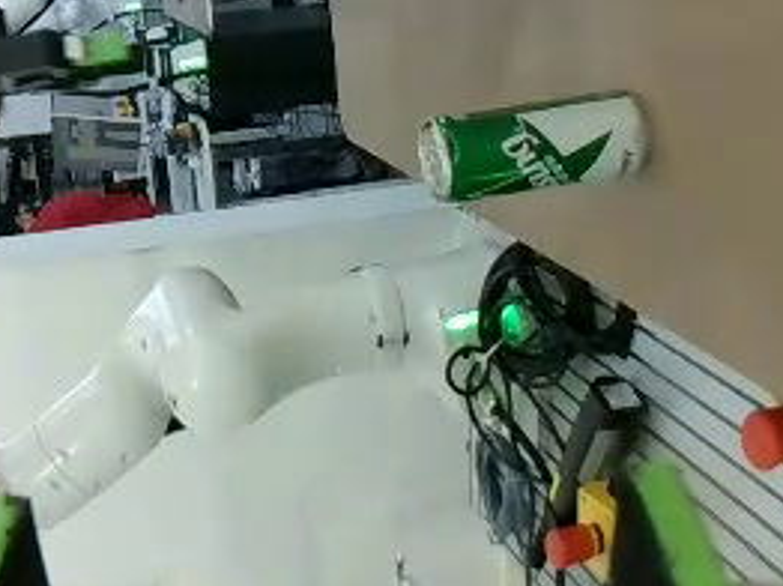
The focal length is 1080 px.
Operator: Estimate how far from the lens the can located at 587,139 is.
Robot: 61.9cm, roughly.
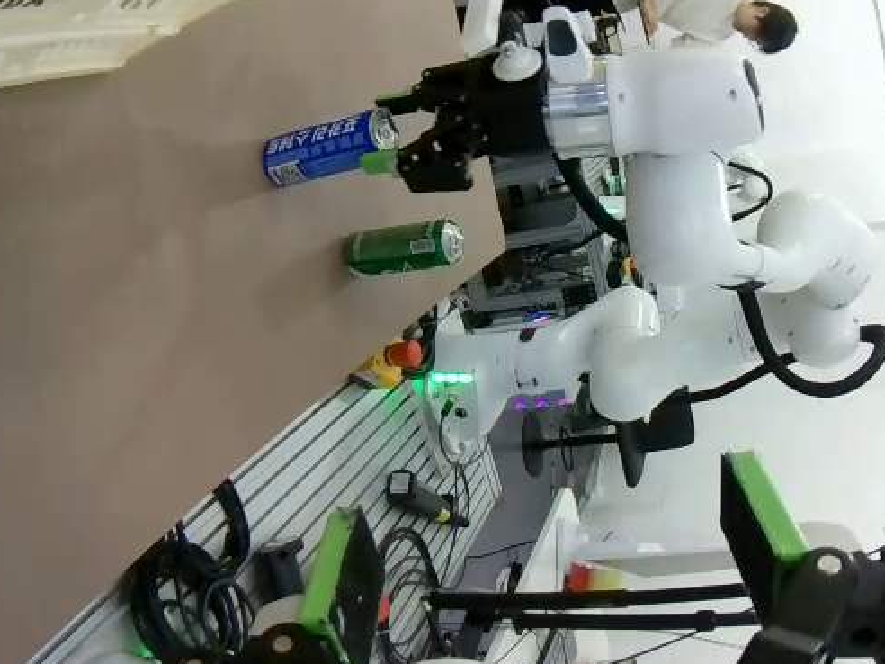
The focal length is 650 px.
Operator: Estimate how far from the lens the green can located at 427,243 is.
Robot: 67.8cm, roughly.
